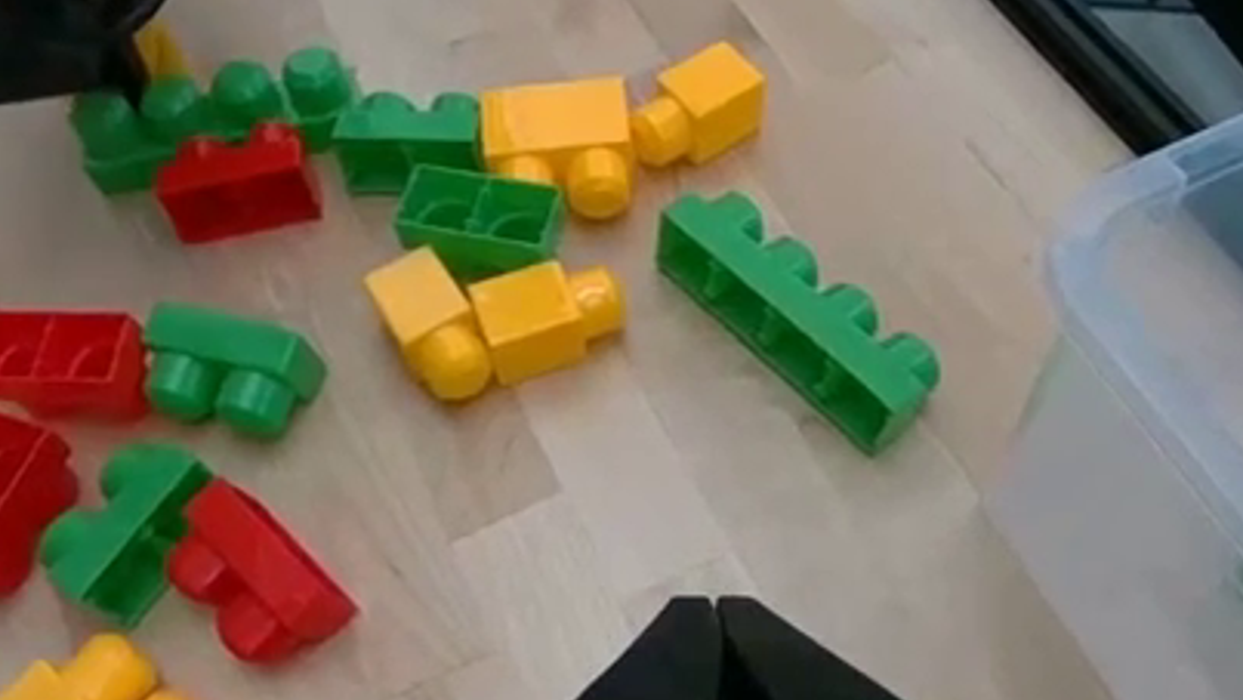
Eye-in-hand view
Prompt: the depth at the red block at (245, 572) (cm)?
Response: 34.5

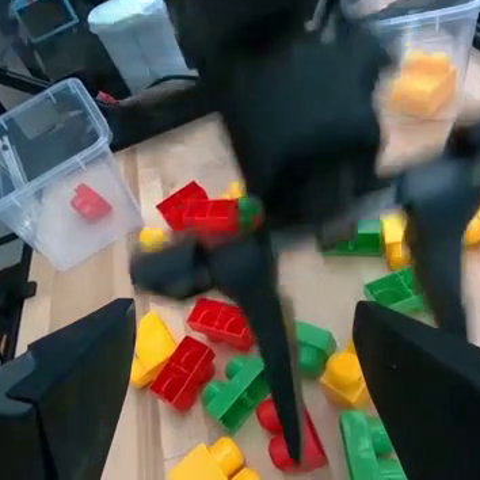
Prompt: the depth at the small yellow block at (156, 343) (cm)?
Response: 44.2

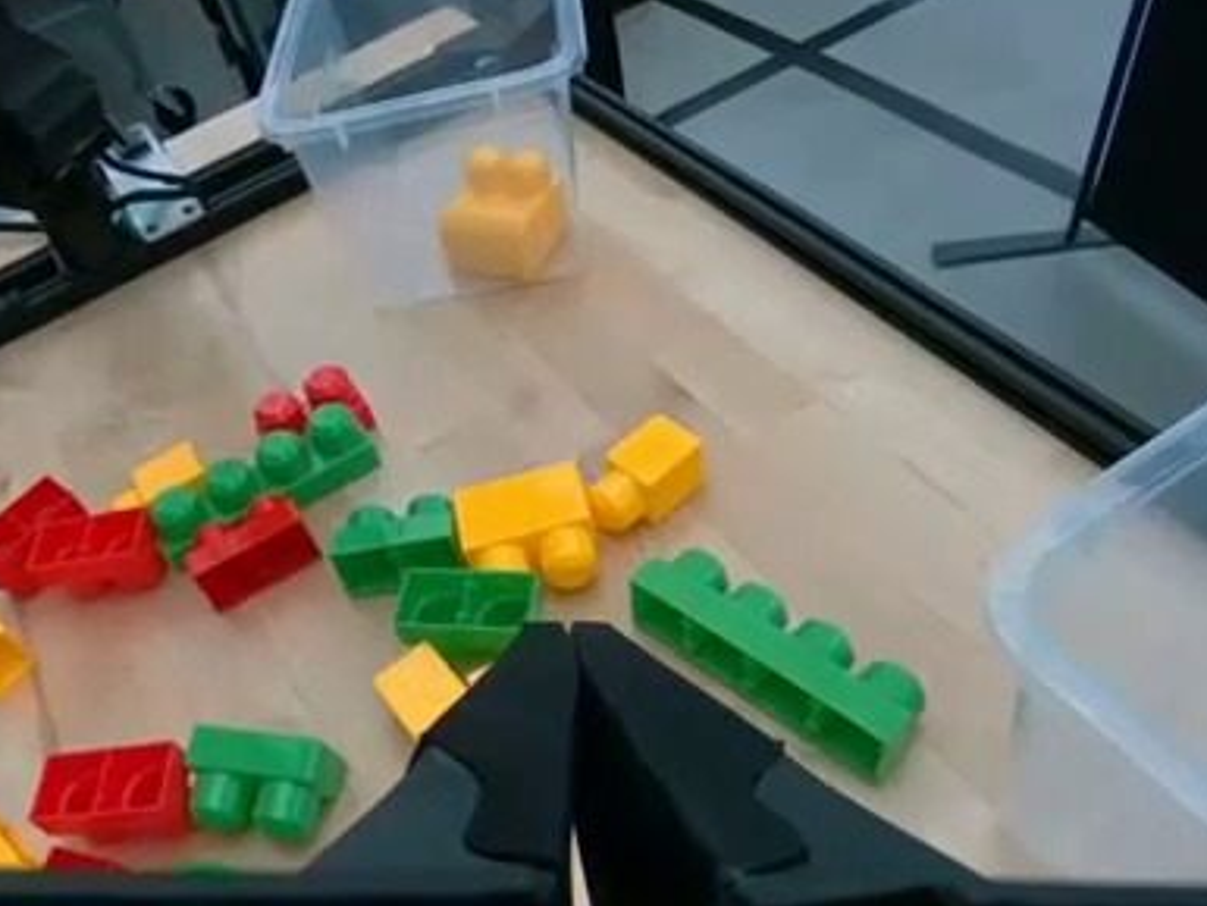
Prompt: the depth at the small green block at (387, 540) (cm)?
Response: 49.5

